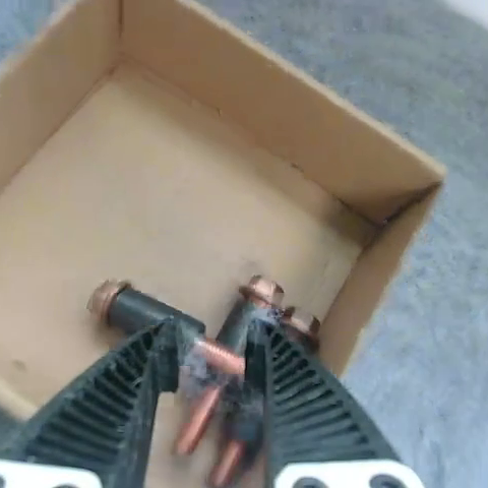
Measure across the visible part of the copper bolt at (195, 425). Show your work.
True span ~ 2.9 cm
Endpoints: (181, 454), (215, 386)
Apparent span = sqrt((215 - 181)**2 + (454 - 386)**2) = 76 px
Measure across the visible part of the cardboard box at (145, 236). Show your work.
True span ~ 15.2 cm
Endpoints: (23, 417), (270, 53)
Apparent span = sqrt((270 - 23)**2 + (417 - 53)**2) = 440 px
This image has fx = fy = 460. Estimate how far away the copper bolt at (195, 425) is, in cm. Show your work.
Distance = focal length * true span / apparent span = 460 * 2.9 / 76 = 17.6 cm
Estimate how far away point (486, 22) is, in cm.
26.8
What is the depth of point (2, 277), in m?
0.190
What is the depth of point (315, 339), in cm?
18.5
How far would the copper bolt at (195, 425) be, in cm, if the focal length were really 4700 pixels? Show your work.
Distance = focal length * true span / apparent span = 4700 * 2.9 / 76 = 179.3 cm
